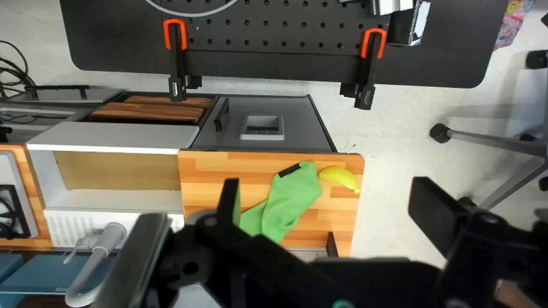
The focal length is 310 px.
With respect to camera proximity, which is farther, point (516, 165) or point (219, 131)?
point (516, 165)

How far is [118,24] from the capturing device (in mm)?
482

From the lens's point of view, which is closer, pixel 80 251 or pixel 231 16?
pixel 231 16

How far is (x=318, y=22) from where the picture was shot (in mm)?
454

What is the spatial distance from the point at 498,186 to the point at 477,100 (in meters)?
0.411

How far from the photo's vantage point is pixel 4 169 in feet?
2.308

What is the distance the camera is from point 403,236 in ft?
4.690

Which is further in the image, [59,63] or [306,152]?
[59,63]

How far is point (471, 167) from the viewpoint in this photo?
50.38 inches

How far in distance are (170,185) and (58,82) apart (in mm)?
714

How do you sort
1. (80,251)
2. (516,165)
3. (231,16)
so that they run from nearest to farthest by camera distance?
1. (231,16)
2. (80,251)
3. (516,165)

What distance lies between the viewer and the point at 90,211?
0.756 metres

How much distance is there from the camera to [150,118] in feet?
2.958

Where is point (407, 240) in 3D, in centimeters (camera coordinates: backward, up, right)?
(-143.8, -38.9, 60.2)

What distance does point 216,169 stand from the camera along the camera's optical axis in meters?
0.681

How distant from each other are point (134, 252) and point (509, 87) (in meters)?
1.405

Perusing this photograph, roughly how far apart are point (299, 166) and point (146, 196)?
16.31 inches

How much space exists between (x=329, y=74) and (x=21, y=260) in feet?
2.714

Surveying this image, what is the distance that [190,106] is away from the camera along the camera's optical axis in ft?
3.335

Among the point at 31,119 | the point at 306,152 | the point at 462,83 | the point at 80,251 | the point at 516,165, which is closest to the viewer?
the point at 462,83

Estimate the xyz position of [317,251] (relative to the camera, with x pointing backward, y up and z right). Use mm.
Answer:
(-760, -232, 100)

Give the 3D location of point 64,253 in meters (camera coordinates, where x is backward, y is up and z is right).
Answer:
(-0.777, -0.244, -0.522)

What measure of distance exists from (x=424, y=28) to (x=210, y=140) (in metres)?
0.486
